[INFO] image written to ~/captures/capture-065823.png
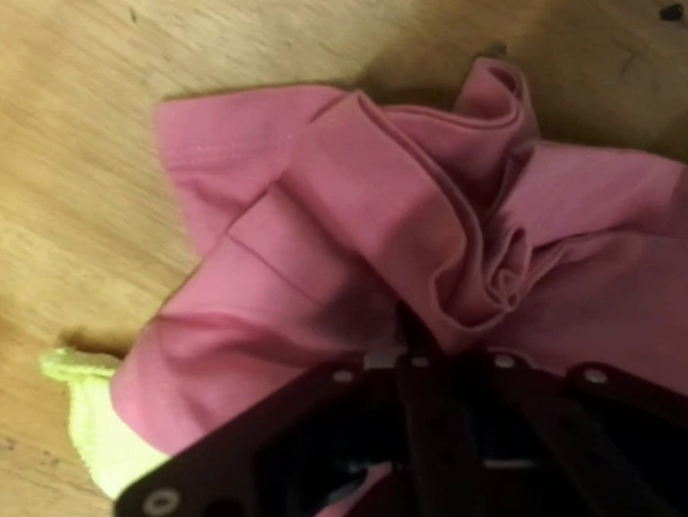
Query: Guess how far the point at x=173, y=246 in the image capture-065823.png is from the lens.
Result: 178 mm
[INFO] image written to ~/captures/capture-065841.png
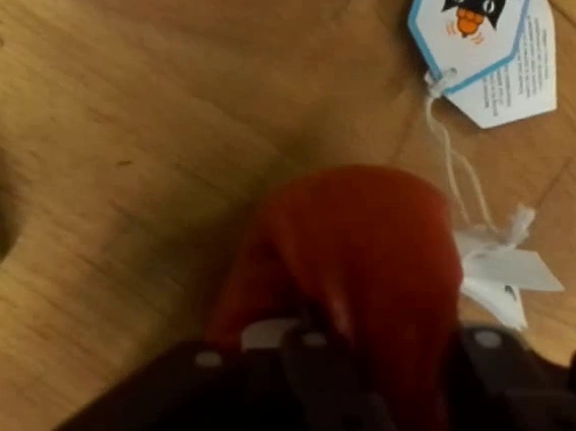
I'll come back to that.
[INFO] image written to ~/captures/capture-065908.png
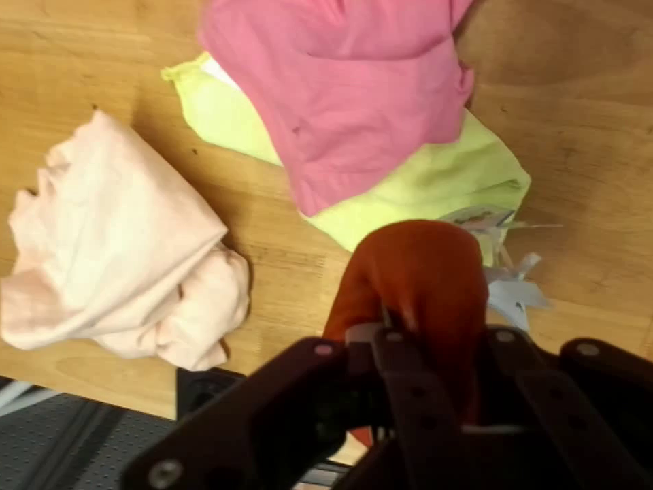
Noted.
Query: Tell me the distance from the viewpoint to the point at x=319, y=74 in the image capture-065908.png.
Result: 313 mm
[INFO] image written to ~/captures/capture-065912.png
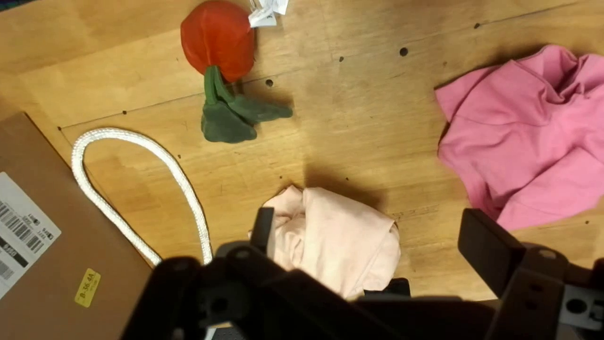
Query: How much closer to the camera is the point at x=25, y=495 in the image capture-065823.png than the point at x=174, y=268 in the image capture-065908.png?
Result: 160 mm
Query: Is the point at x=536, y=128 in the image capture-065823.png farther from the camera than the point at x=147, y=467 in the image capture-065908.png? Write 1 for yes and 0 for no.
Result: 1
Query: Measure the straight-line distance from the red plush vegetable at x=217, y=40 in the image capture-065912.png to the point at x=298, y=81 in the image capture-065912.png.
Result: 117 mm
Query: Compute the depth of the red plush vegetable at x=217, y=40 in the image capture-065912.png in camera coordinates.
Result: 329 mm
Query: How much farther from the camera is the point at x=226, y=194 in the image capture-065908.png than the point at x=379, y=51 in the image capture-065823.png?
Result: 271 mm
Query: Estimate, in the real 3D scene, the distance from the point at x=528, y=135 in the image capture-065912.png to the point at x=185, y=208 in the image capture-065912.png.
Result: 470 mm
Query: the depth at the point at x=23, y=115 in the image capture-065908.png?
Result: 441 mm
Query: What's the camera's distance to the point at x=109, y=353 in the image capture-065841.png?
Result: 196 mm
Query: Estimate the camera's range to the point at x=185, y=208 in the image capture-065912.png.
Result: 533 mm
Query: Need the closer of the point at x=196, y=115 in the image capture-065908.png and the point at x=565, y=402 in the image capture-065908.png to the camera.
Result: the point at x=565, y=402 in the image capture-065908.png
